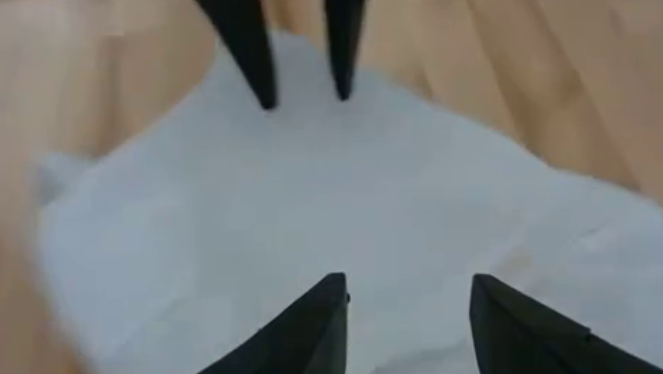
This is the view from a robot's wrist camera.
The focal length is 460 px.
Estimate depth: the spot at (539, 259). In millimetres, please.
Estimated at 232 millimetres.
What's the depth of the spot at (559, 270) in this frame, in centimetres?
Depth: 22.7 centimetres.
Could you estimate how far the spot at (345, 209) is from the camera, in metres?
Somewhere near 0.273 metres.
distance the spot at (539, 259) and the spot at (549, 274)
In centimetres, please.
Estimated: 1.0 centimetres.
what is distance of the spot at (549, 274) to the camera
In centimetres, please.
Close to 22.7 centimetres.
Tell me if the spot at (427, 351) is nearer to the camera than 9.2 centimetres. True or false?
False.
